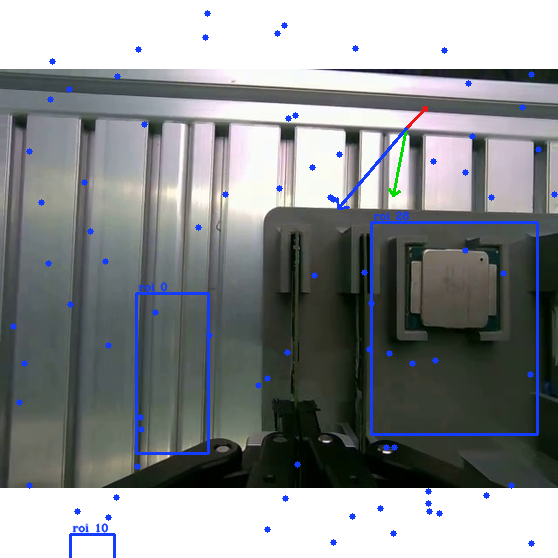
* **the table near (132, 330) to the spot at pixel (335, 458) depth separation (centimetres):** 10.6
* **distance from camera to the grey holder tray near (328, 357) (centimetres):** 19.6
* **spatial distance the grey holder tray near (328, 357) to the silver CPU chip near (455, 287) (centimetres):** 8.0
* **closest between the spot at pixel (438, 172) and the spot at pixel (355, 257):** spot at pixel (355, 257)
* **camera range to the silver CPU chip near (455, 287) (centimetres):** 18.7
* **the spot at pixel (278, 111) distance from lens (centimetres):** 20.9
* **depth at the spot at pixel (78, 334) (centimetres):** 19.9
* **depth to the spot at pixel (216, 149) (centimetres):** 20.9
